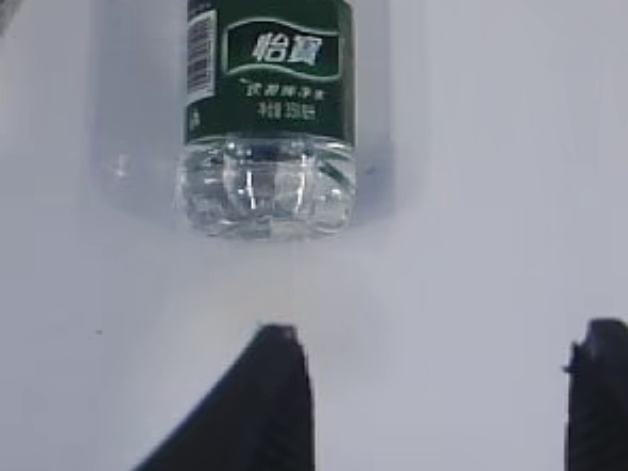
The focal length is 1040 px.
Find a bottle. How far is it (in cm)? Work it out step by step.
Pixel: (269, 173)
Opposite edges: (188, 2), (345, 2)
Span in the image = 345 - 188 = 157 px
Actual span ≈ 5.5 cm
Depth = focal length * actual span / span in the image = 1040 * 5.5 / 157 = 36.4 cm
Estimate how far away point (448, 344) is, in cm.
40.0
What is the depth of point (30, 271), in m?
0.380
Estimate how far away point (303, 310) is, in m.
0.394
